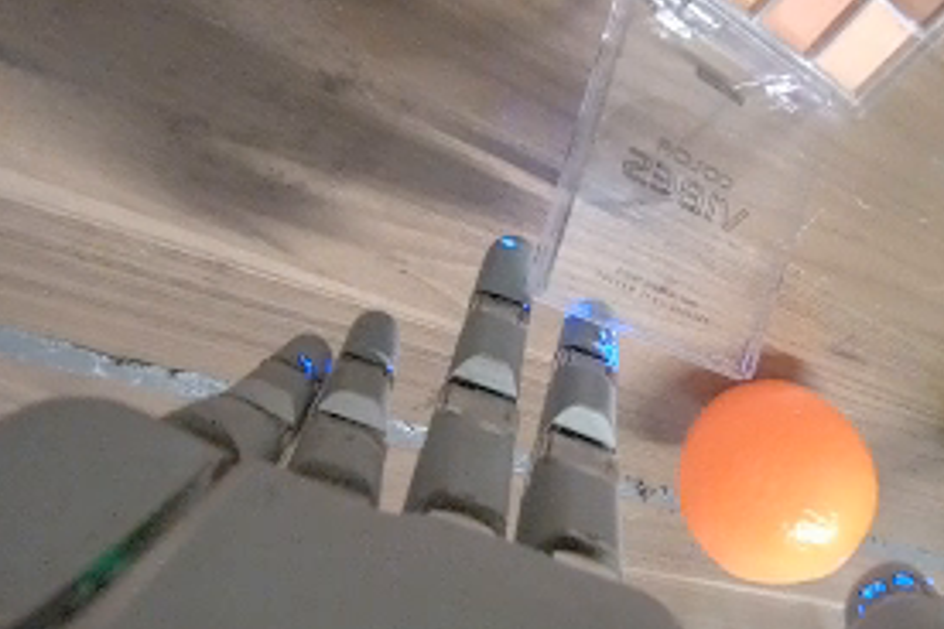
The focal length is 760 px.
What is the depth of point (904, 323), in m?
0.293
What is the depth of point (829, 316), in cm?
28.6
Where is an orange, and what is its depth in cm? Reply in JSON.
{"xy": [771, 466], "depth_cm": 28.4}
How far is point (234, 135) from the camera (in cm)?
20.0
